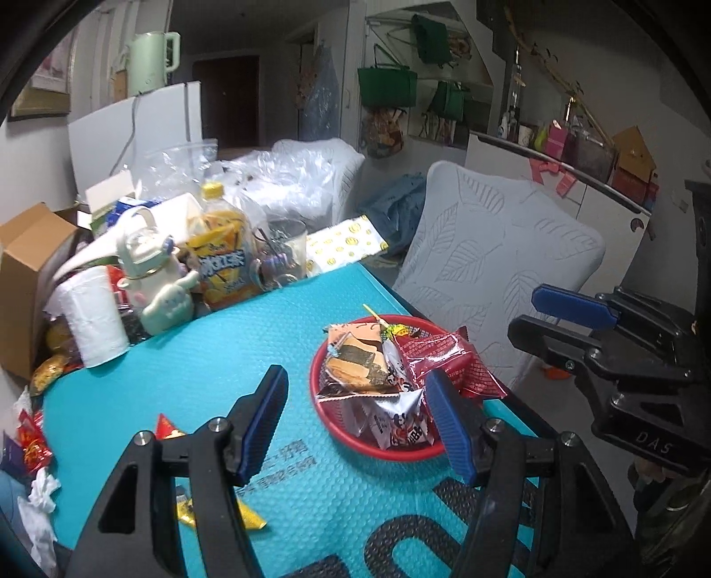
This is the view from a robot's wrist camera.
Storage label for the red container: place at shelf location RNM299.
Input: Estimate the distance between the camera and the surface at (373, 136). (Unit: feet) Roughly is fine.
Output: about 6 ft
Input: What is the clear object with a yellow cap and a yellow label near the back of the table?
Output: It is a plastic drink bottle.
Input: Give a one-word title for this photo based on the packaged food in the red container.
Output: Snacks
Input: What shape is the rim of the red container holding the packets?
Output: Round
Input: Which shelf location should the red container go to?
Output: The red container should go to shelf location RNM299.
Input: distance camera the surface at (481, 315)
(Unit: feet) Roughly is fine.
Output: about 2 ft
